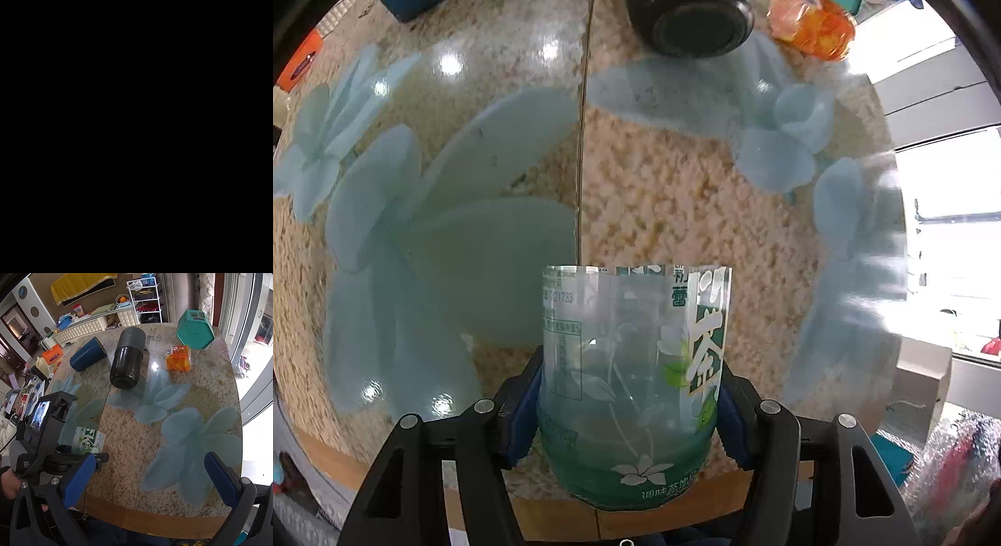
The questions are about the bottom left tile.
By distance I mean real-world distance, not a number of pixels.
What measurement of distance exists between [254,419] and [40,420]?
904 mm

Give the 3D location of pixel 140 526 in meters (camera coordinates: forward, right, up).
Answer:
(0.182, -0.001, -0.233)

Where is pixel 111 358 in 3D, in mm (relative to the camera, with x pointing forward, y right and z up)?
(397, -84, 166)

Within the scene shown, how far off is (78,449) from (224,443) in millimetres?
282

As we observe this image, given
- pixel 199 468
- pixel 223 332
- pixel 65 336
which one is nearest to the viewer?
pixel 199 468

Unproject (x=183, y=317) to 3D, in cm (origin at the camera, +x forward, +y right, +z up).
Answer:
(28.5, 12.4, 26.6)

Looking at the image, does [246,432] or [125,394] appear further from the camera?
[246,432]

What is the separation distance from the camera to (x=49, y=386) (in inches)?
17.78

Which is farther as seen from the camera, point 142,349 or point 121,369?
point 142,349

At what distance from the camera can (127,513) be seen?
0.201 meters

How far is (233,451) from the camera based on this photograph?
0.645ft

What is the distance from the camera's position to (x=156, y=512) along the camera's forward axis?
19.0cm

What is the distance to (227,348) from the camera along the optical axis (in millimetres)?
1180

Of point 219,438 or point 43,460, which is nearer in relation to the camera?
point 43,460

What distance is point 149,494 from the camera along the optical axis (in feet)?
0.688

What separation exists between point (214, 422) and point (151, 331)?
1.246 feet

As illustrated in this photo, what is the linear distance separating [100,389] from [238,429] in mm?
360

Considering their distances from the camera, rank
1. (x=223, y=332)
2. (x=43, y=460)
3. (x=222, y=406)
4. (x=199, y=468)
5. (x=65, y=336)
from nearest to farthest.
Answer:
(x=43, y=460), (x=199, y=468), (x=222, y=406), (x=223, y=332), (x=65, y=336)

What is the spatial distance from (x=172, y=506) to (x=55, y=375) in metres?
0.599

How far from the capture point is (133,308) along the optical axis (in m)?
1.335

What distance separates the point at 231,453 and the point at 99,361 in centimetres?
45.1

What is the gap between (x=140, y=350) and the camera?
0.302 metres

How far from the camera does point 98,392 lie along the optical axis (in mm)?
346
